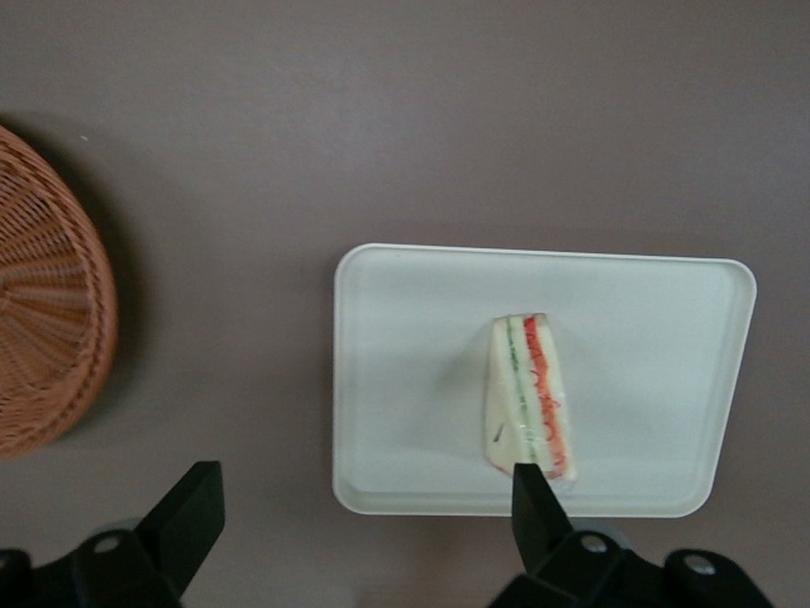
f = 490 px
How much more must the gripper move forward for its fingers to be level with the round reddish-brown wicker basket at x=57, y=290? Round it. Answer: Approximately 26 cm.
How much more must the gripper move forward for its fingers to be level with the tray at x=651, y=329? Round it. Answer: Approximately 29 cm.
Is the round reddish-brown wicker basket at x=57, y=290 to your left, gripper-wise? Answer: yes
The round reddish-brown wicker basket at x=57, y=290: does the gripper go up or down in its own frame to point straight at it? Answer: You'd move up.
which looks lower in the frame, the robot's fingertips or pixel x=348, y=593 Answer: In the frame, pixel x=348, y=593 appears lower than the robot's fingertips.
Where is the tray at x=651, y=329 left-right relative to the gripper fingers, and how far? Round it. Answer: Close to 24 cm right.
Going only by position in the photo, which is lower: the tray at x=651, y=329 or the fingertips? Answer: The fingertips are lower in the photo.
